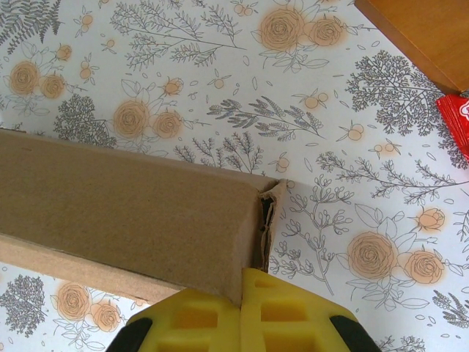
1. Would a gripper entering from the right border of the photo reach the red packet at (453, 106) sooner than one entering from the left border?
A: no
B: yes
B
2. Would the red packet at (453, 106) survive a crop that discards the left half of the image?
A: yes
B: no
A
